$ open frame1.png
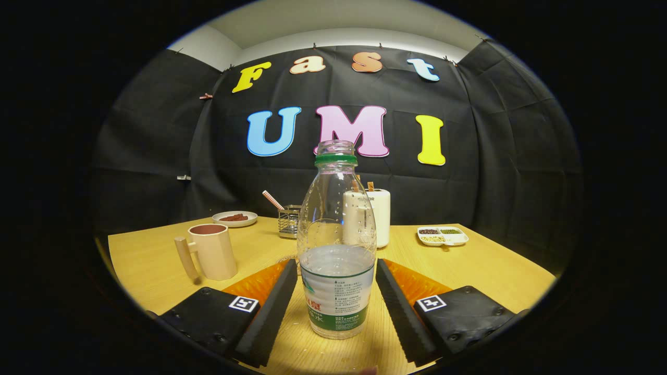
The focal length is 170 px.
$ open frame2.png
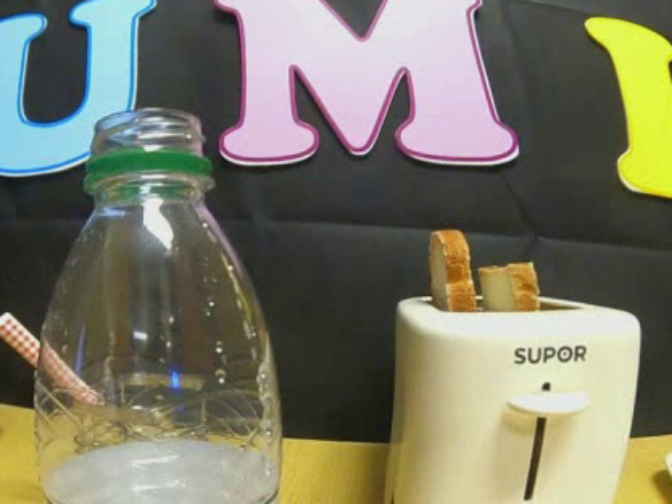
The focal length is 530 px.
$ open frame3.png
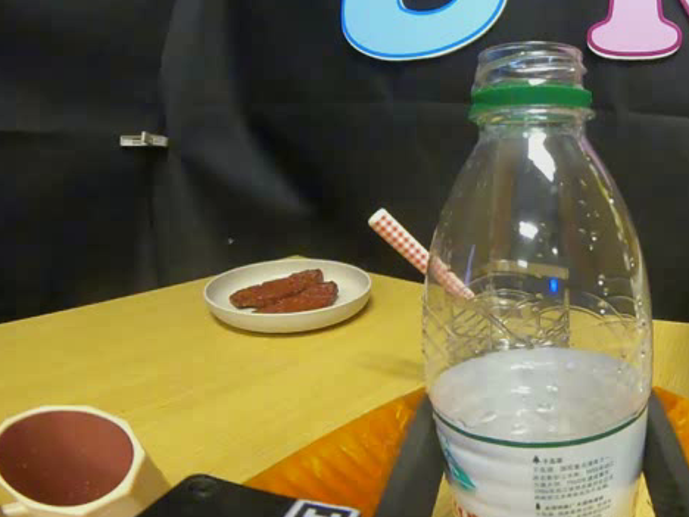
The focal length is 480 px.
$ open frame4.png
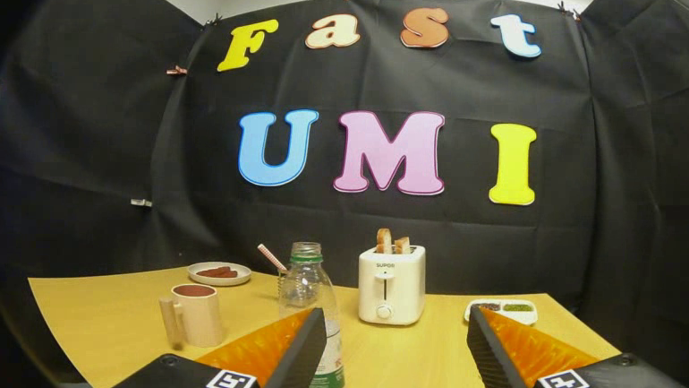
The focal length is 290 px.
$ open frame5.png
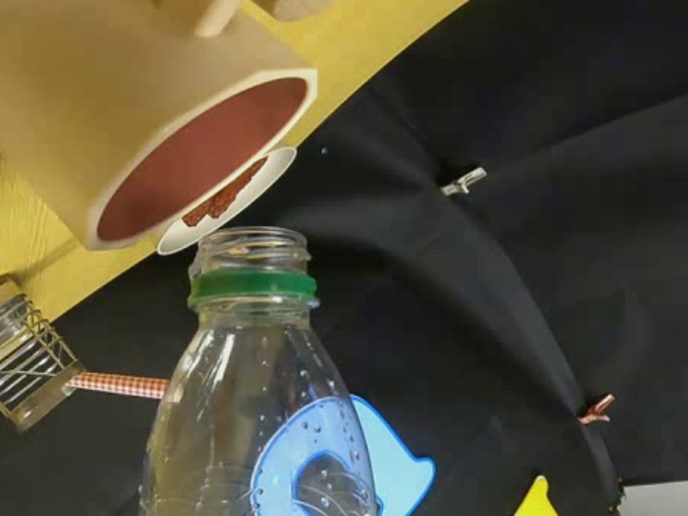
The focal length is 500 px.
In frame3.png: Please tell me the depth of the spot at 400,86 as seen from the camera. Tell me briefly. Maybe 25.9 inches.
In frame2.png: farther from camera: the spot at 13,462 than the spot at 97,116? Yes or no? no
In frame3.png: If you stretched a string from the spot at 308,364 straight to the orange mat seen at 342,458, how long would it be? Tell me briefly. Best guess: 13.3 inches.
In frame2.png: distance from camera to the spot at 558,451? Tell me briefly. The depth is 8.4 inches.
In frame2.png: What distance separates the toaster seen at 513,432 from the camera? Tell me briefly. The depth is 8.5 inches.
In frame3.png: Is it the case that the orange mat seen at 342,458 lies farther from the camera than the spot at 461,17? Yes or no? no
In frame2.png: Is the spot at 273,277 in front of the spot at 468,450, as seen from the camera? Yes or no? no
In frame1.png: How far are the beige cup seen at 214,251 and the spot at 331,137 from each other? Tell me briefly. I'd say 27.7 inches.
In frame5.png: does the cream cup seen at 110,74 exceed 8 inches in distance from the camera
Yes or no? no
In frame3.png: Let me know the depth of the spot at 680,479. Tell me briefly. 3.0 inches from the camera.
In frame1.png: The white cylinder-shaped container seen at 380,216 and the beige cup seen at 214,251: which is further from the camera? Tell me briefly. The white cylinder-shaped container.
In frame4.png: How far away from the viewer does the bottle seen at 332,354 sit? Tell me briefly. Looks like 10.0 inches.
